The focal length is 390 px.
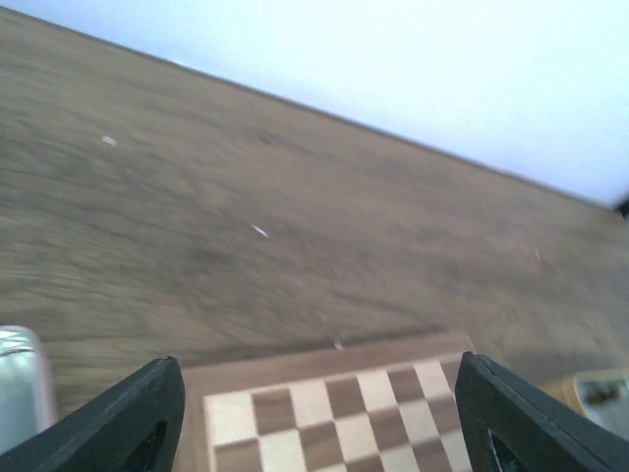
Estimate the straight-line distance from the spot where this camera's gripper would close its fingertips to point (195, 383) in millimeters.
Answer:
212

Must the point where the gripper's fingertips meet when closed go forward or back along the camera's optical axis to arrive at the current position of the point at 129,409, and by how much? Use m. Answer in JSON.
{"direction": "back", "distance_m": 0.026}

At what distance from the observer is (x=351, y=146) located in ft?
1.824

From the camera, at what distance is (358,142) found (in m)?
0.567

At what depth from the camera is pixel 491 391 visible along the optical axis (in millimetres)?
76

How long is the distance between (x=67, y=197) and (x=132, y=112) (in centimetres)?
13.9

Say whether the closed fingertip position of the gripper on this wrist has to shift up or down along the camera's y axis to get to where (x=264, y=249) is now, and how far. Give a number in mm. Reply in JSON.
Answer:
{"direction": "up", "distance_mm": 25}

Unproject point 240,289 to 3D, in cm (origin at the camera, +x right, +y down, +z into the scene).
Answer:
(-7.3, 4.7, 35.9)

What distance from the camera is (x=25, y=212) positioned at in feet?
1.059

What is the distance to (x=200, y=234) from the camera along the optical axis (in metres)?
0.376

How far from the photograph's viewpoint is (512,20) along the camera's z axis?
0.503 meters

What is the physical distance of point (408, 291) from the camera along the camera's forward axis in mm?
437

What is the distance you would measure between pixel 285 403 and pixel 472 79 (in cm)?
52.2

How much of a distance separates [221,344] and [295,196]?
0.654 ft

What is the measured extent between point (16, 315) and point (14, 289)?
2.1cm

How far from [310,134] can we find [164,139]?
195 mm

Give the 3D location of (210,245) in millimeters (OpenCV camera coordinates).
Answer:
(-104, 6, 374)

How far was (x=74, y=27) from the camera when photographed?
0.494 meters

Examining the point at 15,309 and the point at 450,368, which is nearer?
the point at 15,309

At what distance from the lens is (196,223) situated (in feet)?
1.252

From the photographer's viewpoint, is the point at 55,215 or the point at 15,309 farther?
the point at 55,215

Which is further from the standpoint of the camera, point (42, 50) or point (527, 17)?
point (527, 17)

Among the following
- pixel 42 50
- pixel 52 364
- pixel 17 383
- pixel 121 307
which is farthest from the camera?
pixel 42 50

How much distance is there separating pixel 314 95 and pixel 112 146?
304 mm

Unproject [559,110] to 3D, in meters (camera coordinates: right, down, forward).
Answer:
(0.390, -0.208, 0.616)

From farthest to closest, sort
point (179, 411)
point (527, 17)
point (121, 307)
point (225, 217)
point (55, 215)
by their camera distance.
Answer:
point (527, 17)
point (225, 217)
point (55, 215)
point (121, 307)
point (179, 411)

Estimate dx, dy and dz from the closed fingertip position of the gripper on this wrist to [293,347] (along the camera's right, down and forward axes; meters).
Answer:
(-0.023, 0.062, 0.251)
